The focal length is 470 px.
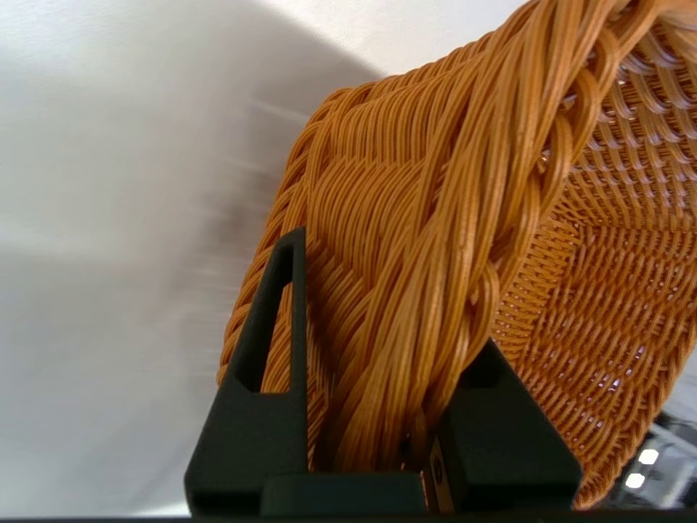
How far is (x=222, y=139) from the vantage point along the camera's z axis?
0.160m

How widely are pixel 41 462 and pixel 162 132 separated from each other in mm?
124

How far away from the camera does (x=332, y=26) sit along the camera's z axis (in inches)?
6.81

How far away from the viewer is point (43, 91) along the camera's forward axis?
0.396ft

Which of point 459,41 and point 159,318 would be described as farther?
point 459,41

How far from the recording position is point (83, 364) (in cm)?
15.6

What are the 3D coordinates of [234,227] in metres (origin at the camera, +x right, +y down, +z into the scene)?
(-0.044, -0.013, 0.177)

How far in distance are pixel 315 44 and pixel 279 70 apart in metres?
0.018

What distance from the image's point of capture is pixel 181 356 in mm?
182

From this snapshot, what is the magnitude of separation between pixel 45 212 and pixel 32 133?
0.075 feet

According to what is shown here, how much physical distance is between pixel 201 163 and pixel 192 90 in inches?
0.93

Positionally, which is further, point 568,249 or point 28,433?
point 568,249

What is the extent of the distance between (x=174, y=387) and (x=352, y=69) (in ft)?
0.481

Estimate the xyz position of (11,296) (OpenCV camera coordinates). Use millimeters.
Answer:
(-101, 11, 133)

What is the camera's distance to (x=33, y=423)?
0.152 m

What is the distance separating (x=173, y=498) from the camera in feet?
0.684

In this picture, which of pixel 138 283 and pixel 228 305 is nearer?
pixel 138 283

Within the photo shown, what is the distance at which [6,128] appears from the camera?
0.118m

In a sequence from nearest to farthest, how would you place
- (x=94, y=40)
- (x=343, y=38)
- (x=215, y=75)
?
(x=94, y=40) < (x=215, y=75) < (x=343, y=38)

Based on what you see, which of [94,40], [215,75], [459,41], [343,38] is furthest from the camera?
[459,41]

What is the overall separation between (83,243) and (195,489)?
10.9 centimetres

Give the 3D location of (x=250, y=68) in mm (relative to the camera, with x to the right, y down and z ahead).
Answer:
(-34, -65, 158)

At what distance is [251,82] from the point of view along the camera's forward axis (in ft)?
0.524
